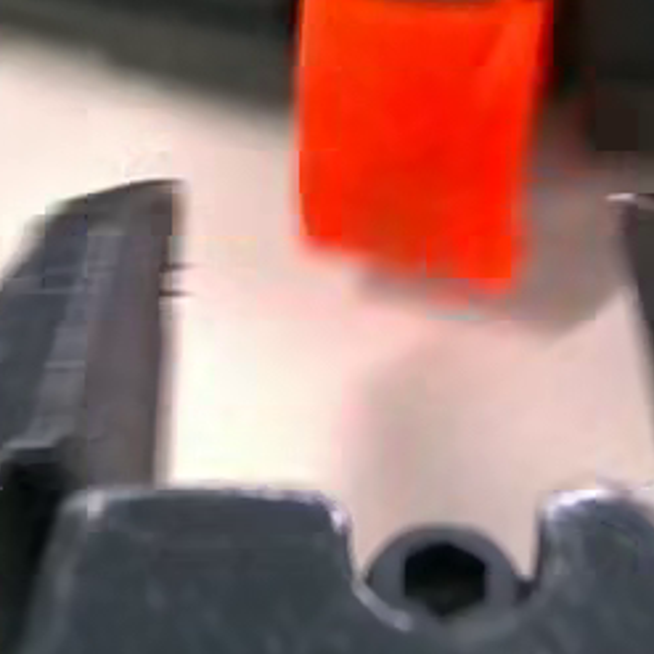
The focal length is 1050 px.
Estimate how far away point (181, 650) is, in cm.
5.3
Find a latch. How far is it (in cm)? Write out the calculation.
Pixel: (422, 101)
Edge pixels: (295, 72), (544, 101)
Size in pixels = √((544 - 295)² + (101 - 72)²) = 251 px
Real size ≈ 2.8 cm
Depth = focal length · real size / size in pixels = 1050 · 2.8 / 251 = 11.7 cm
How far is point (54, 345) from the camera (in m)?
0.072
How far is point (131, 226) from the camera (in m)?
0.099
